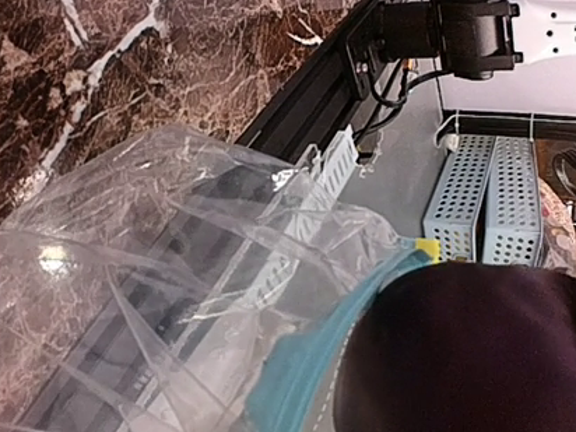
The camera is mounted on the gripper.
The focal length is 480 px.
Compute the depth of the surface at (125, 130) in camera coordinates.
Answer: 23.1 centimetres
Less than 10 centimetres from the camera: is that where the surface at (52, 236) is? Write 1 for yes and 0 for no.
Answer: 0
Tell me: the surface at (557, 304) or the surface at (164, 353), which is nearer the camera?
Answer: The surface at (557, 304)
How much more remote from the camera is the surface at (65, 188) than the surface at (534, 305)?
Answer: 12.3 centimetres
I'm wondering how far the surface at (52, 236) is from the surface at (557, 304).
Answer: 19.2 centimetres
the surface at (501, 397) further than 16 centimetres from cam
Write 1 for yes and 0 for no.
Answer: 0
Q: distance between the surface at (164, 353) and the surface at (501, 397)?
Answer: 17.5 centimetres
